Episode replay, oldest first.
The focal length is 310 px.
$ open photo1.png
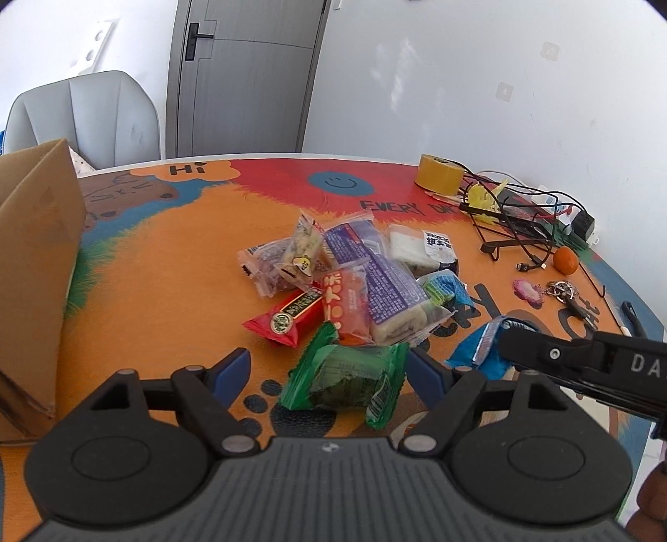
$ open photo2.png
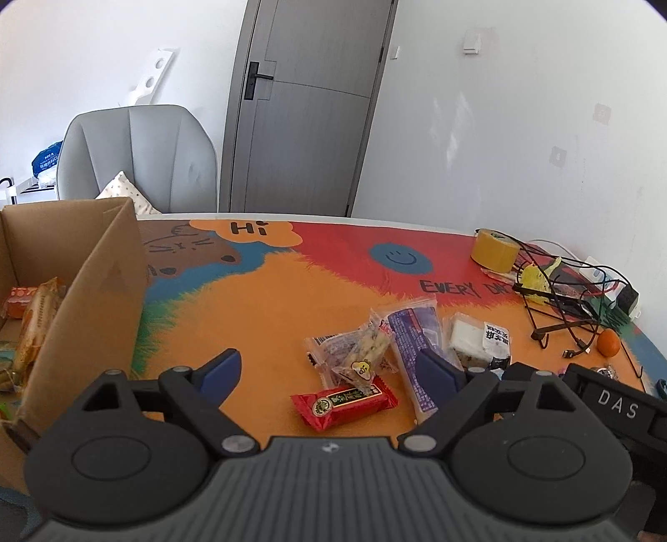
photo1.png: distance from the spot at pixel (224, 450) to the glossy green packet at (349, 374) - 8.8 cm
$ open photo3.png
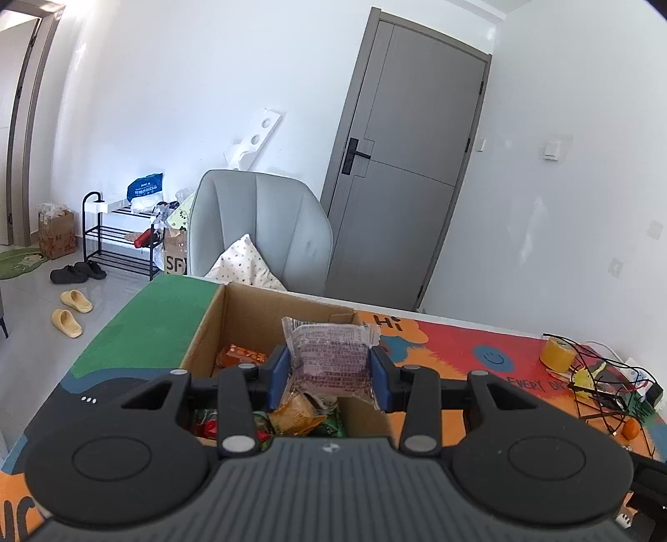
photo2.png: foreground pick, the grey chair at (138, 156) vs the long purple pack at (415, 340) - The long purple pack
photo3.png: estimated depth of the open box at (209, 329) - 26.7 cm
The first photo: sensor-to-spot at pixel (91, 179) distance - 32.5 cm
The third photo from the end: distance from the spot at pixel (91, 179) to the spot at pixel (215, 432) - 44.1 cm
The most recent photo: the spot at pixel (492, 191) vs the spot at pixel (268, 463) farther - The spot at pixel (492, 191)
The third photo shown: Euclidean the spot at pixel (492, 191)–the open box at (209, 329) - 164.2 cm
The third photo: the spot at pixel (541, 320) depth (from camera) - 99.4 cm
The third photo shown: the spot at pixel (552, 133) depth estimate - 99.7 cm
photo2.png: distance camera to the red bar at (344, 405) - 18.3 cm
